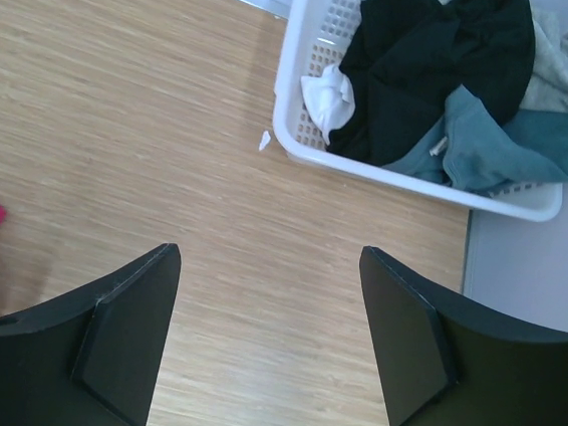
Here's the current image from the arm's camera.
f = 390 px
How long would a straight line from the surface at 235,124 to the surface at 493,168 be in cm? 29.8
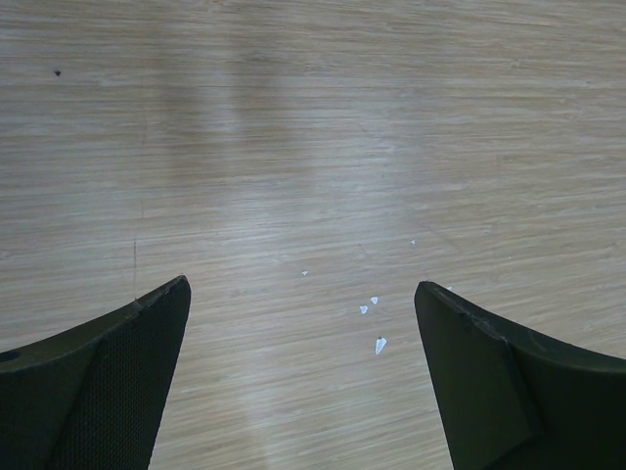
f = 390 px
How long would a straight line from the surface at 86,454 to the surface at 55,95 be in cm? 16.5
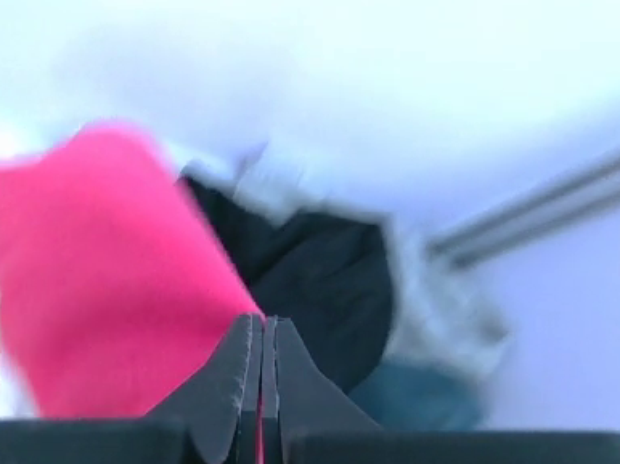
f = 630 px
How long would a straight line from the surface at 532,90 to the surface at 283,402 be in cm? 38.4
